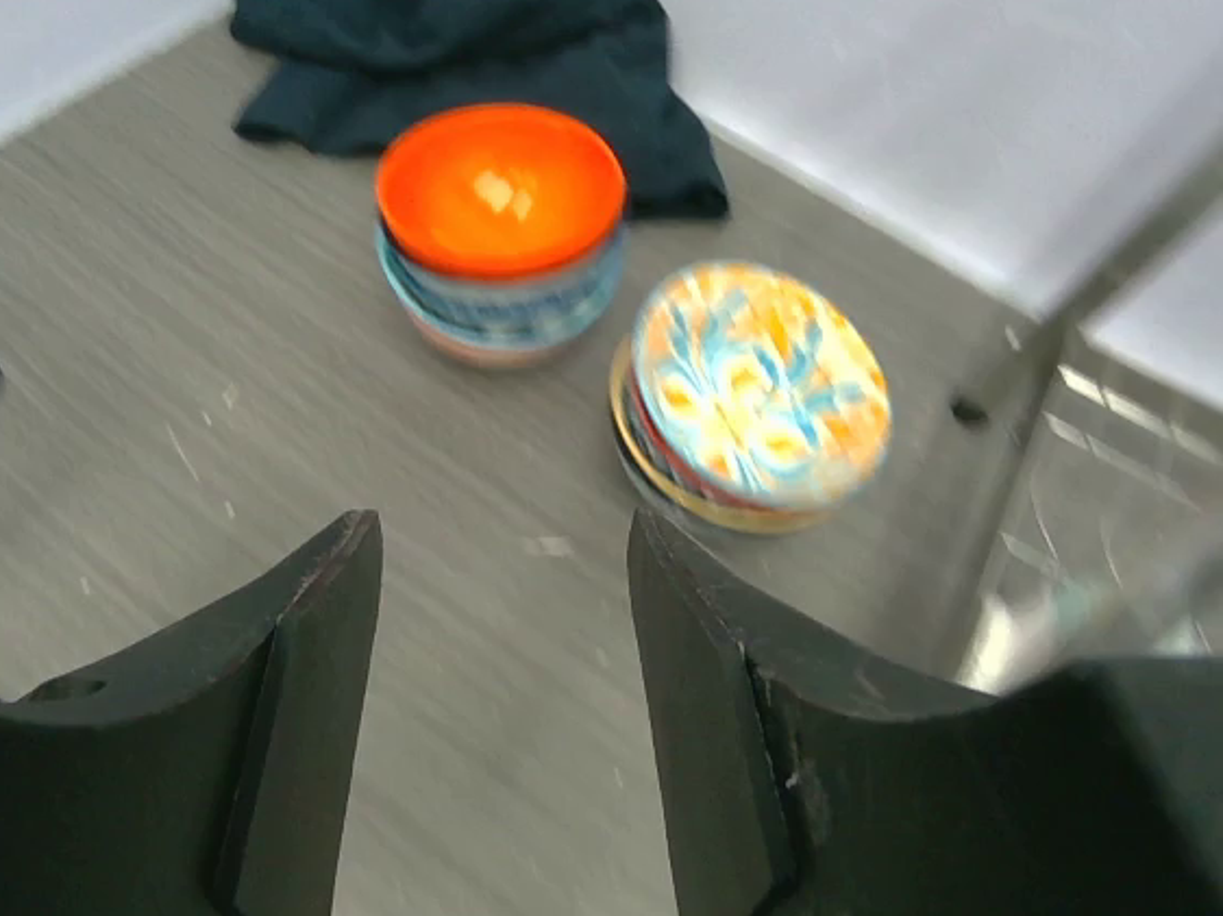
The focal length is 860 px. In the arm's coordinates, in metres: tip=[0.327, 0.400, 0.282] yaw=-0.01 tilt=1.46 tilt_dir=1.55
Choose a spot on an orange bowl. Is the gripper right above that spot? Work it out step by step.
Orange bowl: at (495, 192)
Going straight down, the gripper lands at: (447, 803)
Gap right in the picture ≈ 0.007 m
Gap up in the picture ≈ 0.261 m
Picture right, in the arm's axes = (cos(yaw), sin(yaw)) = (cos(-0.01), sin(-0.01)) = (1.000, -0.010)
Picture up, in the arm's axes = (-sin(yaw), cos(yaw)) = (0.010, 1.000)
Move = gap right * picture right + gap up * picture up = 0.007 * (1.000, -0.010) + 0.261 * (0.010, 1.000) = (0.010, 0.261) m
Target = tip + move = (0.327, 0.400) + (0.010, 0.261) = (0.337, 0.661) m
Distance to move = sqrt(0.010^2 + 0.261^2) = 0.261 m
Lined up (within 0.02 m)? 0.261 >= 0.02, so no
